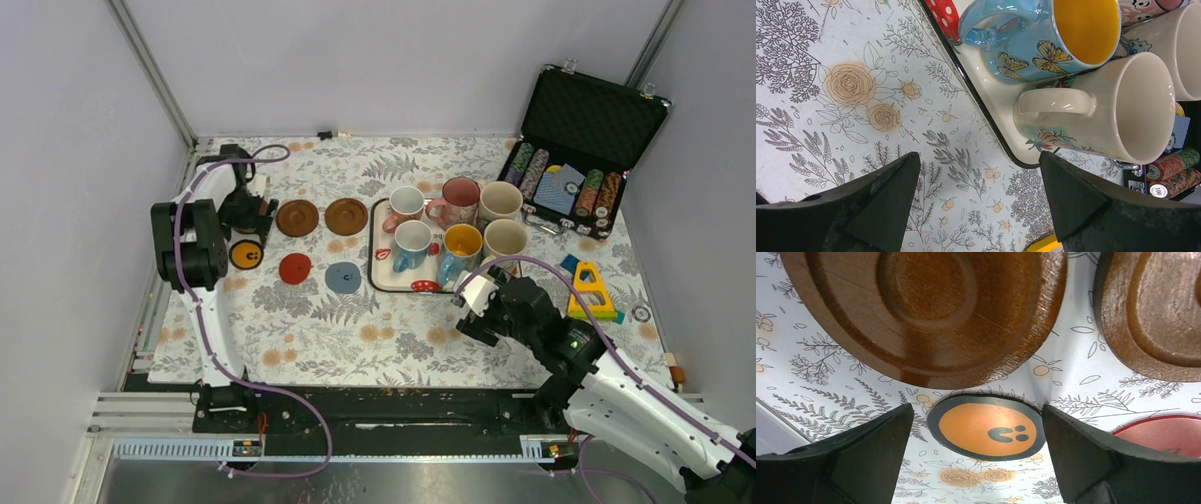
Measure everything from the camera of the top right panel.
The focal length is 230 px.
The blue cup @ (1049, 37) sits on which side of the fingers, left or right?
Right.

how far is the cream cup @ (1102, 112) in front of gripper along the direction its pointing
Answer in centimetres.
3.8 cm.

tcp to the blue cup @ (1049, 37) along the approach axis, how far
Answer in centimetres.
8.1 cm.

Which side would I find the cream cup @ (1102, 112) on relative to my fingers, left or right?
Right.

